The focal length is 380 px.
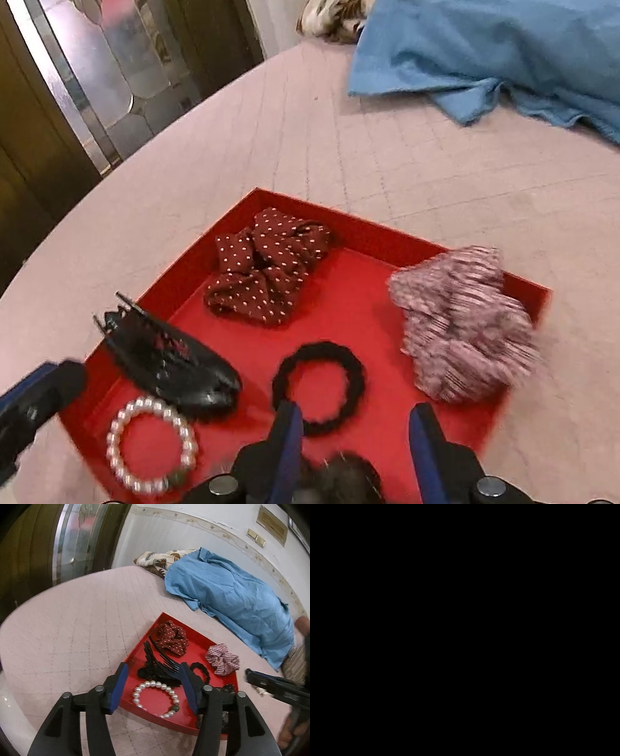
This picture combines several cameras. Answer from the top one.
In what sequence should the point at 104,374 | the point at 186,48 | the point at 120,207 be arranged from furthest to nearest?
1. the point at 186,48
2. the point at 120,207
3. the point at 104,374

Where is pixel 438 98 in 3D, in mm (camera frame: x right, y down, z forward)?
(143, -186, 408)

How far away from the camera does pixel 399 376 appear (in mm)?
201

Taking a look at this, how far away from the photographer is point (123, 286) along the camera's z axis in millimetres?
327

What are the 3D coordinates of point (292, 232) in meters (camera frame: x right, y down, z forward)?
(-0.013, -0.014, 0.266)

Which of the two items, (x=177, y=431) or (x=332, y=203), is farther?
(x=332, y=203)

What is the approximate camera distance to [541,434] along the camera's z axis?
0.158 m

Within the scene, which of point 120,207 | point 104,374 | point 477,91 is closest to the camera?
point 104,374

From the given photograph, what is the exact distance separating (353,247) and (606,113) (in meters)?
0.351

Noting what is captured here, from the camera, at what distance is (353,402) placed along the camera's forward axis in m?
0.191

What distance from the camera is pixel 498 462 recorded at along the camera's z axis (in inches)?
6.13

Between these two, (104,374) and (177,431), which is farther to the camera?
(104,374)

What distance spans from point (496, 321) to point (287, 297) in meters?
0.128

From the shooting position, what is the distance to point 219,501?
6.6 cm

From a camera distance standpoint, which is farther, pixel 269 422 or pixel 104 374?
pixel 104 374

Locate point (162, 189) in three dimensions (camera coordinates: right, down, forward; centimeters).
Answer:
(-18.0, -8.0, 44.1)

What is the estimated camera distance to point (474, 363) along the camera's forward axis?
152mm

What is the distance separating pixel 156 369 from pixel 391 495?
0.149m

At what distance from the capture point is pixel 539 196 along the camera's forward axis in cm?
28.3

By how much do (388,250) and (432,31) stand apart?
0.353 meters

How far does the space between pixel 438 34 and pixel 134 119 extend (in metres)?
0.756

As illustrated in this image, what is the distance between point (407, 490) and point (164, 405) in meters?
0.151

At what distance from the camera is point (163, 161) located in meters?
0.504
